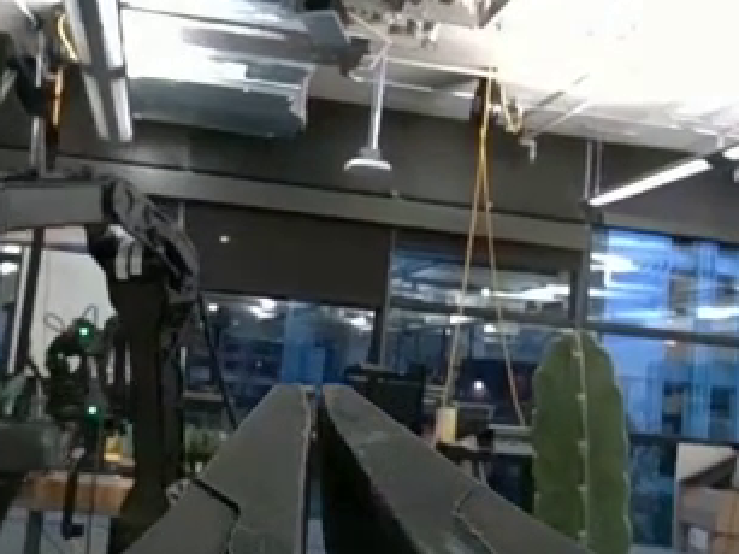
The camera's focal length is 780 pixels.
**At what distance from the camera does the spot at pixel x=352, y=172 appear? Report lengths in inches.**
207 inches

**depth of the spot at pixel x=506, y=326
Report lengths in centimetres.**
537 centimetres

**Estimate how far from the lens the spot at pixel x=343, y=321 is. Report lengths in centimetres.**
512 centimetres

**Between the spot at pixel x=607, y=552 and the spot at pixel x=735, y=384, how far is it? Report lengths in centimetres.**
561 centimetres

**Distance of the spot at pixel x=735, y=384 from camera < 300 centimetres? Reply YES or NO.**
NO

